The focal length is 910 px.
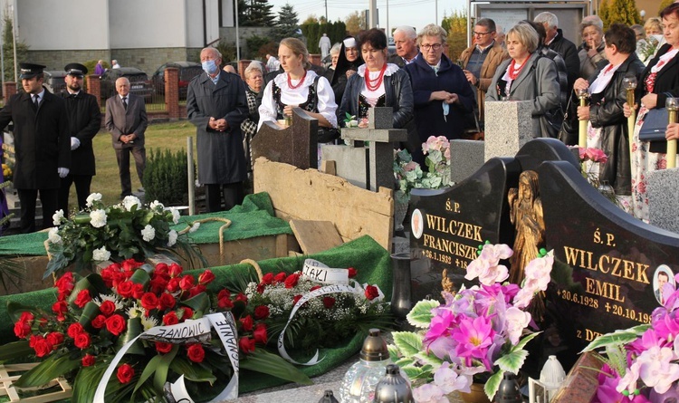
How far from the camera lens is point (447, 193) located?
4586 mm

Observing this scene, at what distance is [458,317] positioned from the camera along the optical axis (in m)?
3.35

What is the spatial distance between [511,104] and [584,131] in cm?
208

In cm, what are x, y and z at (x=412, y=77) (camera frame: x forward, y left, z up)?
(861, -69, 117)

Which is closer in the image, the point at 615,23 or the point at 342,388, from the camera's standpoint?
the point at 342,388

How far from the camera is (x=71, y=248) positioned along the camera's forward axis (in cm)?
543

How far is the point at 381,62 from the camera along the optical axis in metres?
7.57

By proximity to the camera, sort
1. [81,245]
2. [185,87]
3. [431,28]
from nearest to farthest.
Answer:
[81,245] < [431,28] < [185,87]

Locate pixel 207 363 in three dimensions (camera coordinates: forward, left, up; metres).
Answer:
(4.20, 0.61, -0.75)

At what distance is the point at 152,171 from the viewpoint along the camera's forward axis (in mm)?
11047

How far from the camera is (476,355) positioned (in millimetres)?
3254

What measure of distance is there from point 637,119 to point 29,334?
4.59 metres

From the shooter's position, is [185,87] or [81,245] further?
[185,87]

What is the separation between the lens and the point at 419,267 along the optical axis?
4898 mm

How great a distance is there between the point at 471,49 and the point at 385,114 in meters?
4.53

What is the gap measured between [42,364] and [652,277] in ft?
8.71

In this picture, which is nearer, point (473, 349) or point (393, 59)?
point (473, 349)

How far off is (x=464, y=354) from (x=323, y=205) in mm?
3482

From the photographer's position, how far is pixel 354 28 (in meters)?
68.6

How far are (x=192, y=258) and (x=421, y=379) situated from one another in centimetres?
303

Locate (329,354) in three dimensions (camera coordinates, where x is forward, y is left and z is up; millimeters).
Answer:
(4590, 52, -770)

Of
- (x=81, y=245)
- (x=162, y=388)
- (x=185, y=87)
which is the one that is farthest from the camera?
(x=185, y=87)

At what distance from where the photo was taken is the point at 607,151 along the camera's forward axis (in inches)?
279
